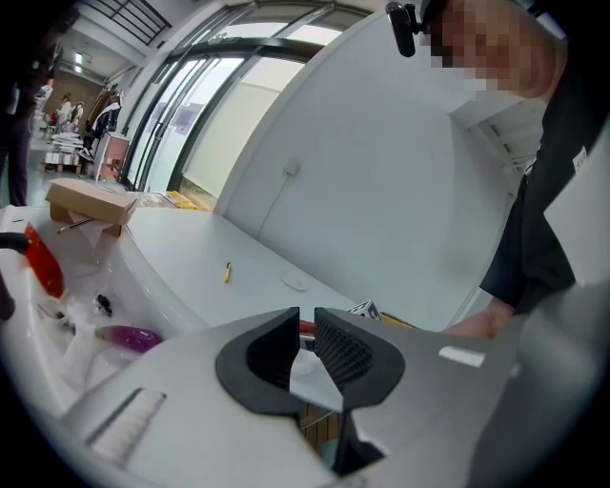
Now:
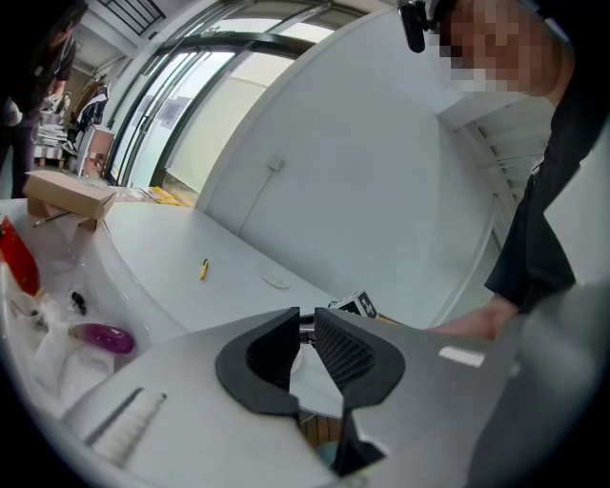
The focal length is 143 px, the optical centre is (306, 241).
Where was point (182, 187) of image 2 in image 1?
[198, 190]
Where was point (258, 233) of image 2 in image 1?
[276, 236]
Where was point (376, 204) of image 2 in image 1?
[393, 206]
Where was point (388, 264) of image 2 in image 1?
[404, 267]
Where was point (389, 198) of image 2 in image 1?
[405, 200]
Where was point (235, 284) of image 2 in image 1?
[257, 286]
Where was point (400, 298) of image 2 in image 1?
[416, 301]
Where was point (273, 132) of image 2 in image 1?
[288, 136]
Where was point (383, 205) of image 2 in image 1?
[399, 207]
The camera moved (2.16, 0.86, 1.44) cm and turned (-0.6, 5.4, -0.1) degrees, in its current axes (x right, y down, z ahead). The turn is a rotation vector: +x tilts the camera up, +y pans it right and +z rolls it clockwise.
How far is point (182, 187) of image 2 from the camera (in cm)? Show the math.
Match in image 1: (198, 190)
Lens distortion: too large to triangulate
Depth by eye ≈ 111.6 cm
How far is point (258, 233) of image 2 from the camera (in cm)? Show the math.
Match in image 1: (276, 236)
Lens distortion: small
Without the rotation = (276, 236) rotated by (0.6, -5.4, 0.1) degrees = (262, 234)
Shift in x = 262 - 258 = 4 px, too small to triangulate
Depth by eye ≈ 87.1 cm
